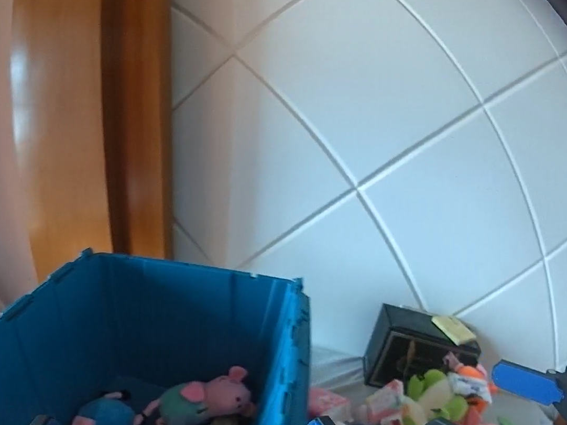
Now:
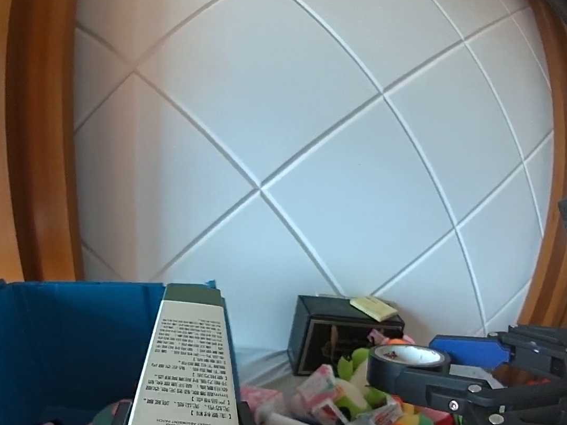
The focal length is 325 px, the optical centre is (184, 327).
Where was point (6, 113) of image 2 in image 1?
[101, 87]
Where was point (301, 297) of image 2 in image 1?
[385, 306]
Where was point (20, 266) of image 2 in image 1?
[110, 235]
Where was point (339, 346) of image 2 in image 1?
[414, 362]
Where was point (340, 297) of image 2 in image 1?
[423, 313]
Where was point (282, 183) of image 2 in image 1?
[379, 185]
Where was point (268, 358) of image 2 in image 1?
[343, 362]
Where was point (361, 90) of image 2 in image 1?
[462, 98]
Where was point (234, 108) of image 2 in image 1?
[335, 103]
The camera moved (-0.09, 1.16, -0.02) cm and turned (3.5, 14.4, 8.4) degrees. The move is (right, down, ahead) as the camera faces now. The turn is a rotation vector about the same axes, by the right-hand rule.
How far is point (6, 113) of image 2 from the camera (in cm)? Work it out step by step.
Same point in image 1: (101, 87)
Lens distortion: too large to triangulate
Estimated depth ≈ 49.8 cm
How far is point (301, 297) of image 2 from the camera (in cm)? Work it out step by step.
Same point in image 1: (385, 306)
Lens distortion: too large to triangulate
Estimated depth ≈ 79.0 cm
